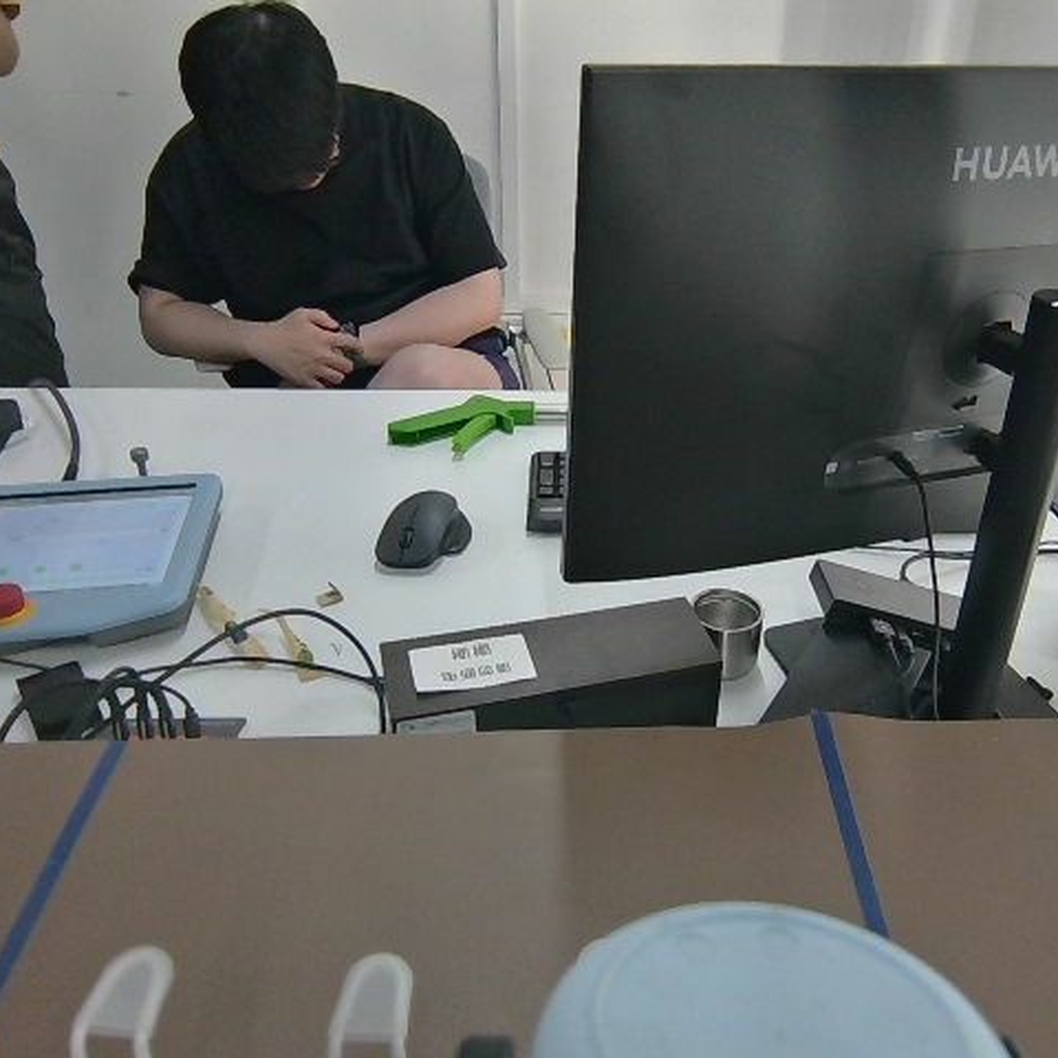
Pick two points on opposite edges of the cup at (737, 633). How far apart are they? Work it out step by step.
Actual size ≈ 6.7 cm
Endpoints: (719, 589), (752, 669)
Size in the image = √((752 - 719)² + (669 - 589)²) = 87 px
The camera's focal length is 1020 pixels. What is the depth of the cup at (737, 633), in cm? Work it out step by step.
Depth = focal length · actual size / size in the image = 1020 · 6.7 / 87 = 78.6 cm
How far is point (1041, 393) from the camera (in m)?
0.587
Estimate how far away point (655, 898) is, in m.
0.497
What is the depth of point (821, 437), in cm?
64.8
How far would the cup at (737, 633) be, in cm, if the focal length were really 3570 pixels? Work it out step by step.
Depth = focal length · actual size / size in the image = 3570 · 6.7 / 87 = 274.9 cm
